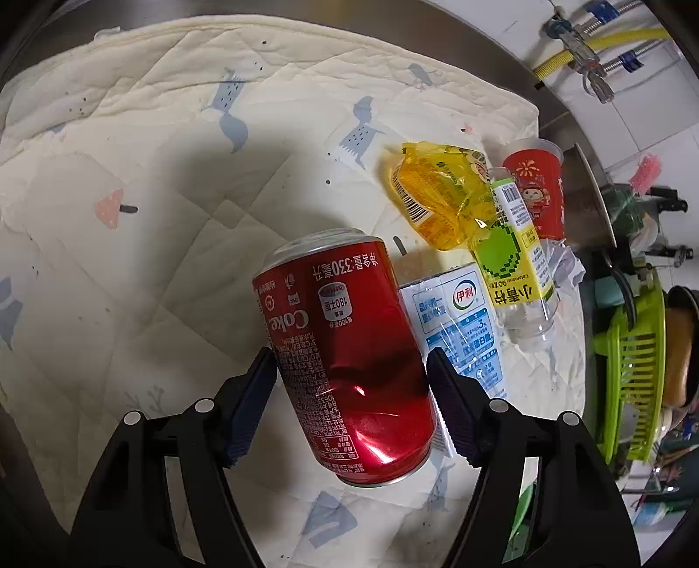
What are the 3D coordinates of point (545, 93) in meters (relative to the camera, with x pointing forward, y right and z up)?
(0.269, 0.316, 0.310)

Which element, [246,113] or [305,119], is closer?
[246,113]

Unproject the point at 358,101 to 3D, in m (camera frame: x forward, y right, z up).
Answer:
(0.204, 0.006, 0.163)

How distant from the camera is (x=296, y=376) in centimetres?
10.0

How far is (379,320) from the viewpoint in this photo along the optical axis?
10.0cm

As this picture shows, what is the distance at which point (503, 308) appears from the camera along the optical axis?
0.211 meters

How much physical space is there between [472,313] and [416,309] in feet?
0.136

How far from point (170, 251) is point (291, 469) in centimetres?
14.2

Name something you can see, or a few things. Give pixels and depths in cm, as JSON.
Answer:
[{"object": "quilted cloth", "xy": [174, 184], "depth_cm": 13.0}]

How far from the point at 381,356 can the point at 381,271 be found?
3.3 centimetres

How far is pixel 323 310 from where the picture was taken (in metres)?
0.095

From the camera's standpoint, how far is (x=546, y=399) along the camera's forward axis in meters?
0.239

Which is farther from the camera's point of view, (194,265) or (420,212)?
(420,212)

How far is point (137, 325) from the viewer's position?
10.9 centimetres

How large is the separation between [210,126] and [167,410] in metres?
0.181

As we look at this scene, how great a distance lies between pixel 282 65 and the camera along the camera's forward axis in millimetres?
156

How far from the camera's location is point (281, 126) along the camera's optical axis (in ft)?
0.551

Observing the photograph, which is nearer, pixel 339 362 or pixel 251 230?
pixel 339 362
